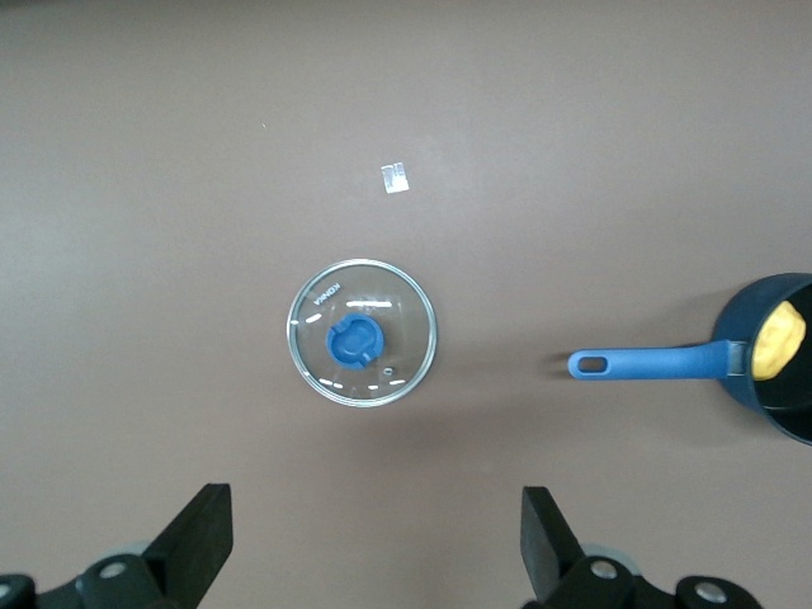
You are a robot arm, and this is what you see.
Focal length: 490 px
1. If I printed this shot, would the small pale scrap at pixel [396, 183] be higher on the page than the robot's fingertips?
Yes.
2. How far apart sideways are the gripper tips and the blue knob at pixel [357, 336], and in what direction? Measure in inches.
Probably 1.9 in to the left.
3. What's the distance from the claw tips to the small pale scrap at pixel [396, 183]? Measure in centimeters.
Distance is 43.8 cm.
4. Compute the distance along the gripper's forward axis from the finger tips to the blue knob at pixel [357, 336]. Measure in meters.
Looks like 0.377 m.
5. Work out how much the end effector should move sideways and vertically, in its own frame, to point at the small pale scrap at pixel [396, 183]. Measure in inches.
Shift 0.2 in to the left and 6.7 in up.
